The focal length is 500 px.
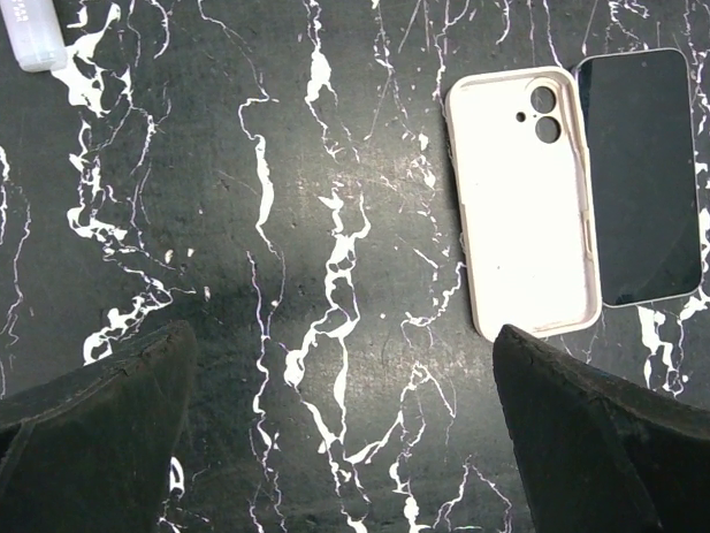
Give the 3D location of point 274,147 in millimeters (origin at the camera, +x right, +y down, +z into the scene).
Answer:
(-44, -65, 272)

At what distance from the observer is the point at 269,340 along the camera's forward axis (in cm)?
27.6

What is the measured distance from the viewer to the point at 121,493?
0.330 ft

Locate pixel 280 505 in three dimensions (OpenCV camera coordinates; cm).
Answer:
(-4.3, 13.7, 28.1)

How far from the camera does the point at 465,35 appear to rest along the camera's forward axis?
0.928ft

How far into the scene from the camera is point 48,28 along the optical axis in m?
0.247

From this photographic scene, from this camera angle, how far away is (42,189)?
0.257 metres

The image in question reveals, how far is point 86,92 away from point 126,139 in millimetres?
31

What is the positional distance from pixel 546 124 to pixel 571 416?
23.1 cm

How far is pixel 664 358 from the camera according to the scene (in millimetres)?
308

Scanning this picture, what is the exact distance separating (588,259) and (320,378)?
171 mm

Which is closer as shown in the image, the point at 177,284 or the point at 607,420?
the point at 607,420

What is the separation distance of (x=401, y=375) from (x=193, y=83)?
197mm

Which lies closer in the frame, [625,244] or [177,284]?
[177,284]

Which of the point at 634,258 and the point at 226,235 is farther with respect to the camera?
the point at 634,258

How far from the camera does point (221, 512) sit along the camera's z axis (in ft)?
0.909

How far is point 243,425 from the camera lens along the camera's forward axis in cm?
27.6

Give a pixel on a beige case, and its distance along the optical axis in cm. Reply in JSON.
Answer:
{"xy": [517, 212], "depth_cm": 28.8}
